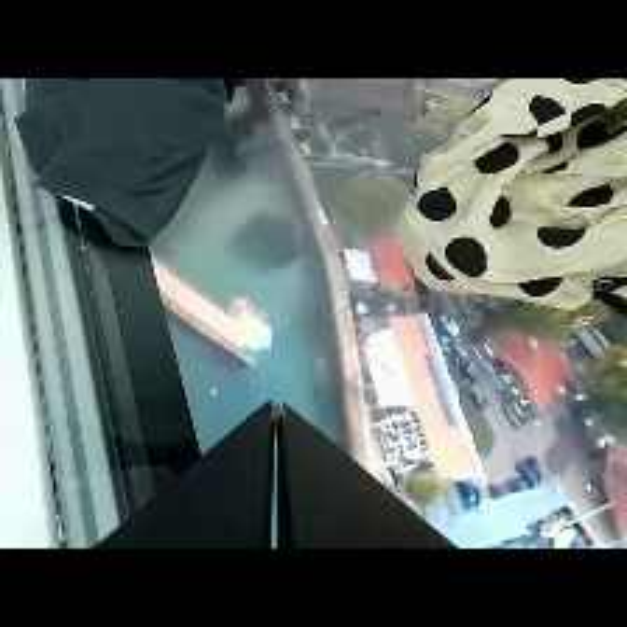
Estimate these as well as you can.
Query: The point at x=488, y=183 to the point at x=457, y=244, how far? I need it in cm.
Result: 4.4cm
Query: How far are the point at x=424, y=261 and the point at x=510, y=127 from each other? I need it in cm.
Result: 9.9cm
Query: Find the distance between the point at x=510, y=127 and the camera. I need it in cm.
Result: 39.6cm
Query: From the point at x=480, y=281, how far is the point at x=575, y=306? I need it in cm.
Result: 6.3cm
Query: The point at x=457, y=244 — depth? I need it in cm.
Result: 42.7cm
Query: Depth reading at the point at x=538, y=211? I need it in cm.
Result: 43.1cm
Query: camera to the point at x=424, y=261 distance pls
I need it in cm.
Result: 44.4cm
